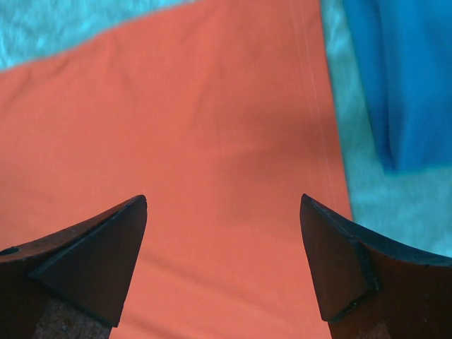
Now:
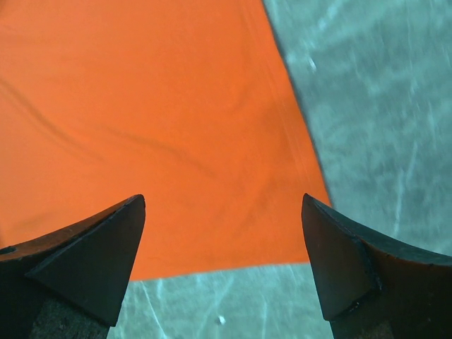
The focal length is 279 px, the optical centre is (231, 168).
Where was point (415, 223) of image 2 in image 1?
out of view
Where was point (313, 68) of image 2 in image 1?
hidden
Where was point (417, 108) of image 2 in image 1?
out of view
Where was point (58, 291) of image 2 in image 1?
on the gripper
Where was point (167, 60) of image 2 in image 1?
[216, 242]
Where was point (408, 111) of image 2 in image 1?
out of view
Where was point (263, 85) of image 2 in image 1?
hidden
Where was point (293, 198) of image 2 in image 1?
out of view
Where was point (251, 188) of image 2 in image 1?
out of view
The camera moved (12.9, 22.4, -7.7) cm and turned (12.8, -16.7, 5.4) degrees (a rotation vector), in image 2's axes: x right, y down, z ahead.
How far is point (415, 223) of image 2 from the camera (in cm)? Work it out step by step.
Same point in image 1: out of view, so can't triangulate
Depth by eye ≈ 20.9 cm
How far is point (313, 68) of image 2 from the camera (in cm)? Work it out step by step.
Same point in image 1: hidden, so can't triangulate
Depth by eye ≈ 22.9 cm
